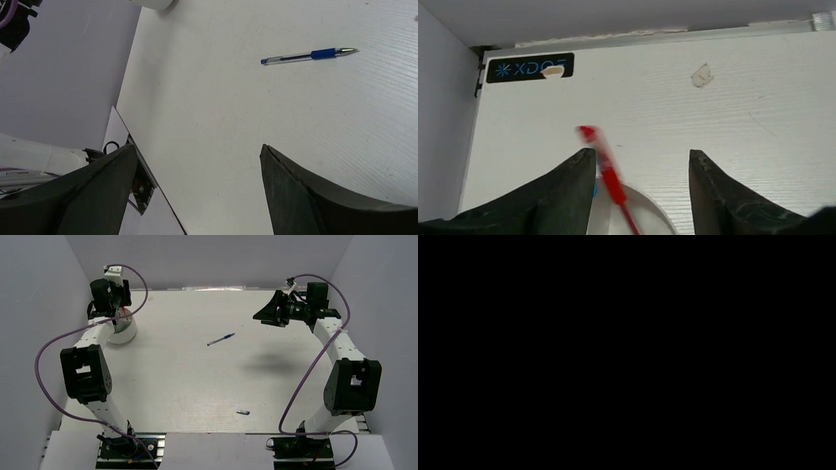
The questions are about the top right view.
(1) How long does the black label at (529,68) measure from end to end in inches? Just the number.
Solution: 4.4
(2) Which one is less deep in the scene, the round white bowl at (673,231) or the black label at (529,68)?
Solution: round white bowl
